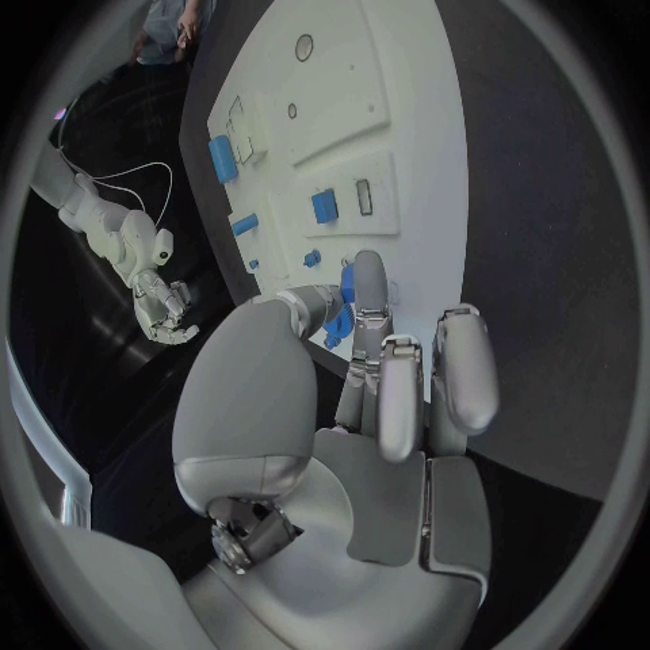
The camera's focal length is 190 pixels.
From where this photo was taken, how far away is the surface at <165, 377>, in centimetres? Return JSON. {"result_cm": 101.8}
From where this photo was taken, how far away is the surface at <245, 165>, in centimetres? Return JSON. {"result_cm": 21.8}
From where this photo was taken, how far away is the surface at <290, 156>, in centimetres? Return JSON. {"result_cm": 15.5}
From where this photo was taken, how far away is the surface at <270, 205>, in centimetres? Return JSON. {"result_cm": 22.5}
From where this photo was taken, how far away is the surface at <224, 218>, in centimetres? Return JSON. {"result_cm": 37.4}
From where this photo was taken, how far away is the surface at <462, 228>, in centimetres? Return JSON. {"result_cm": 10.0}
